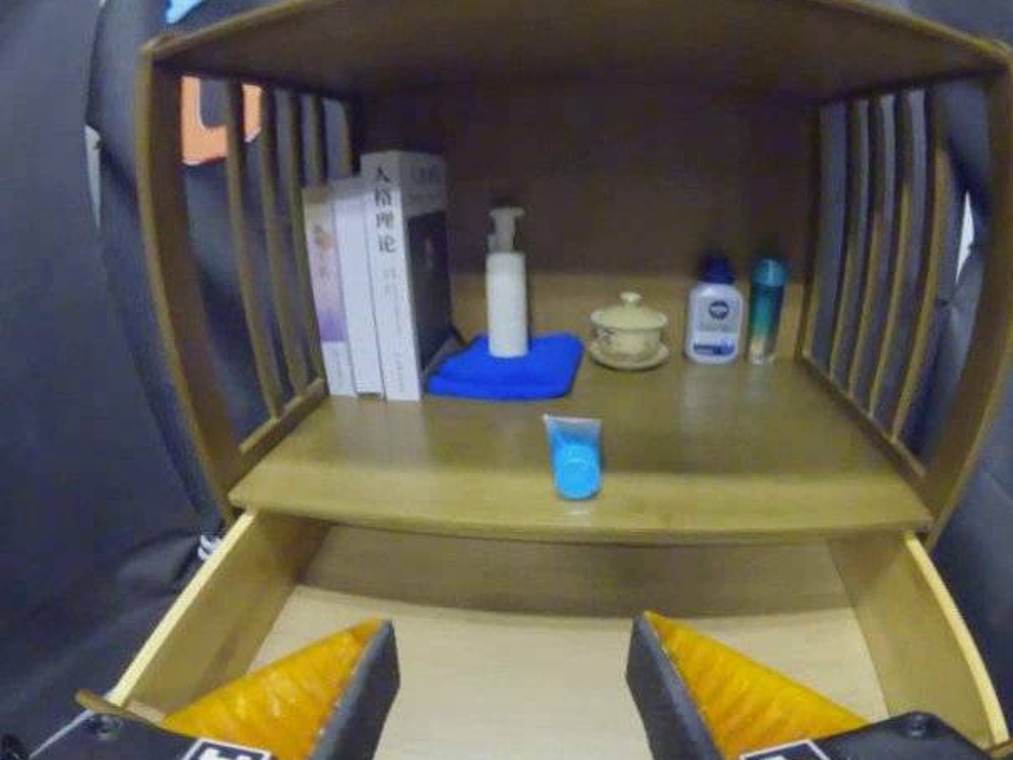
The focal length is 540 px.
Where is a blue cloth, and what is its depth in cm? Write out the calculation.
Position in the image: (529, 378)
Edges: (438, 369), (579, 366)
Size in the image = √((579 - 438)² + (369 - 366)²) = 141 px
Actual size ≈ 13.8 cm
Depth = focal length · actual size / size in the image = 540 · 13.8 / 141 = 52.9 cm
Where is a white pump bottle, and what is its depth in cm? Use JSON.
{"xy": [505, 260], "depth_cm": 54.2}
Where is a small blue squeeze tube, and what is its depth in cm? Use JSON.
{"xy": [572, 433], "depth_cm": 37.8}
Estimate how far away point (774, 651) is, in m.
0.33
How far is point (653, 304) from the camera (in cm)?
58.8
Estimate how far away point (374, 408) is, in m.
0.49
